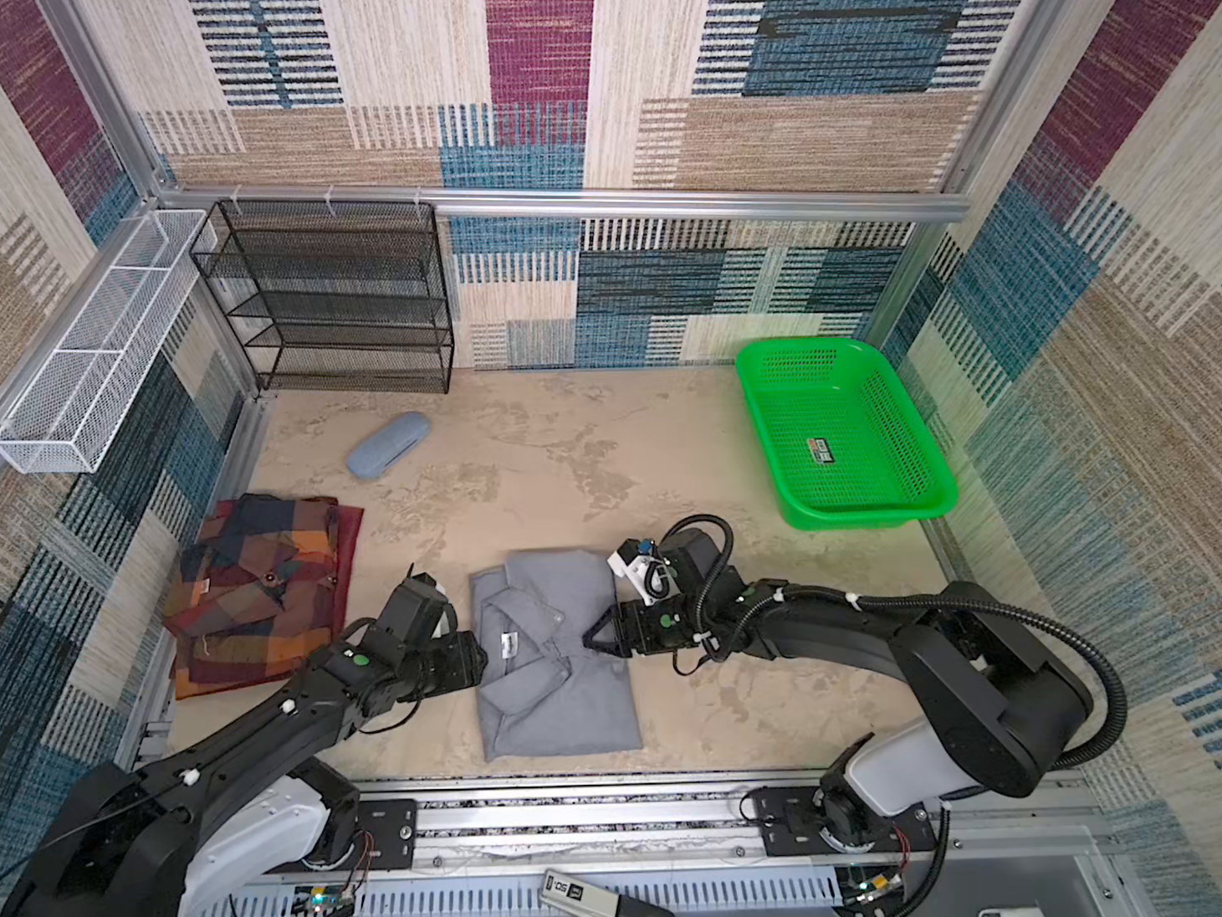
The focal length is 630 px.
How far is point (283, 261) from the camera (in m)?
1.056
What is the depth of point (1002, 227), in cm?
89.0
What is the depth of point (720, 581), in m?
0.729
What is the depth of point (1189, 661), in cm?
65.1
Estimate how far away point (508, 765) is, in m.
0.799
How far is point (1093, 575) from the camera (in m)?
0.760
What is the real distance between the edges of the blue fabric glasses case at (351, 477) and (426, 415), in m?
0.176
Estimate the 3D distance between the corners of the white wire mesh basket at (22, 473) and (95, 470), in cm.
7.3
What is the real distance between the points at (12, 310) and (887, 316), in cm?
131.3
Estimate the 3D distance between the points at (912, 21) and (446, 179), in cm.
65.0
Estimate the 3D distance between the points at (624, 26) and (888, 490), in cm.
81.1
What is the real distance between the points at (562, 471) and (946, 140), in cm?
76.2
